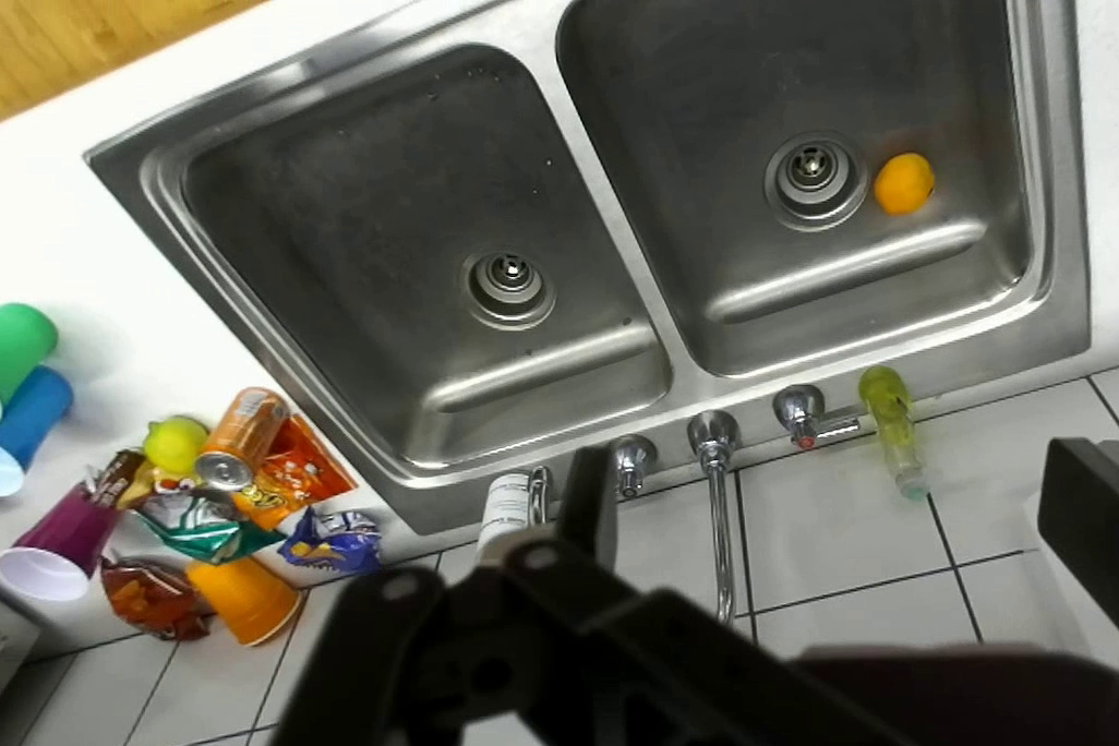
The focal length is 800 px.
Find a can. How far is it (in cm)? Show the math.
Location: (248, 429)
Endpoints: (214, 488), (268, 389)
Span in the image = √((268 - 214)² + (488 - 389)²) = 113 px
True span ≈ 11.8 cm
Distance = focal length · true span / span in the image = 800 · 11.8 / 113 = 83.5 cm
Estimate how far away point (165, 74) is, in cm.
69.2
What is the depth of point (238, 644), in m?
1.01
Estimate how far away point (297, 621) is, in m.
1.00
